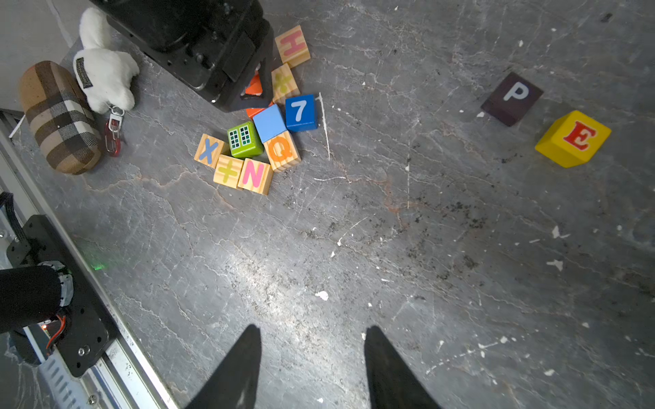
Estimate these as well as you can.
> fingers -> the green block: lateral, vertical, depth? Give it in mm.
Left 73 mm, then up 32 mm, then forward 172 mm.
> gap between jaw tips and the blue cube located at 301,107? Give it in mm.
197 mm.
> Would the hand remain short of the plaid case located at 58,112 following a 500 mm forward move along its axis?
No.
> how much do we translate the arm in the plane at right angles to the fingers to target the plaid case
Give it in mm.
Left 314 mm, then up 57 mm.
> whats the distance to the white plush from the gripper fingers
Give it in mm.
356 mm.
